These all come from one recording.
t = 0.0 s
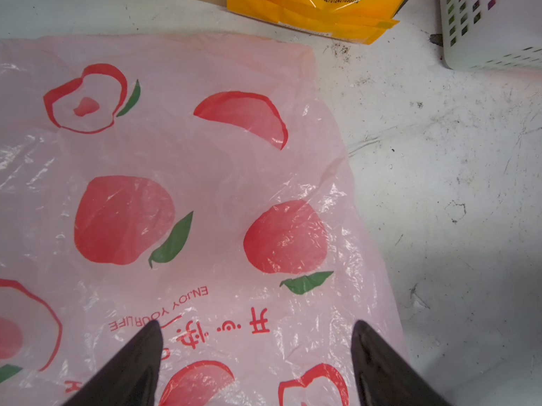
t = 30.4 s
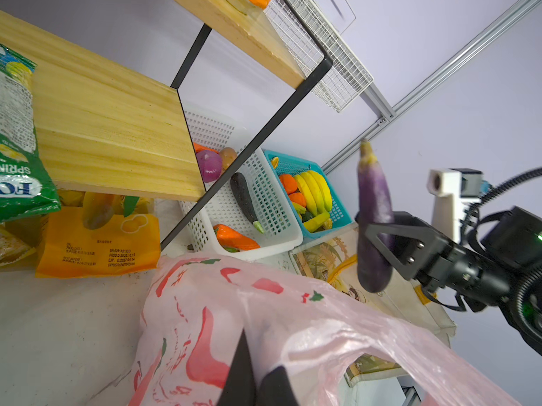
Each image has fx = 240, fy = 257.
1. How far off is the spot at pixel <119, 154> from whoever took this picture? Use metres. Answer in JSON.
{"estimate_m": 0.239}
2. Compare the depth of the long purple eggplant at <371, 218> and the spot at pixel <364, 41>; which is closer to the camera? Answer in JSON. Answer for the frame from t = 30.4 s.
{"estimate": "long purple eggplant at <371, 218>"}
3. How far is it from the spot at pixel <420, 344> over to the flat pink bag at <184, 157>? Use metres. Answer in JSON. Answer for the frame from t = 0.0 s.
{"estimate_m": 0.272}
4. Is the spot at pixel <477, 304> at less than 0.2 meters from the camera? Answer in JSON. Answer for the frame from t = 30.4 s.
{"estimate": false}
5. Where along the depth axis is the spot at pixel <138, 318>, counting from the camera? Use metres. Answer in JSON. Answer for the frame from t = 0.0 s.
{"estimate_m": 0.178}
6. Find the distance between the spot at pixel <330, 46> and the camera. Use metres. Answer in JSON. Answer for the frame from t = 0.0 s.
{"estimate_m": 0.233}
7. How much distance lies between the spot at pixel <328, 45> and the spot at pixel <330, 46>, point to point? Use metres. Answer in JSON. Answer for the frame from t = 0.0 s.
{"estimate_m": 0.002}
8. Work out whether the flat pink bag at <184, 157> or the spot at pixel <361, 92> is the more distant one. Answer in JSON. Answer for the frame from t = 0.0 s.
{"estimate": "spot at pixel <361, 92>"}
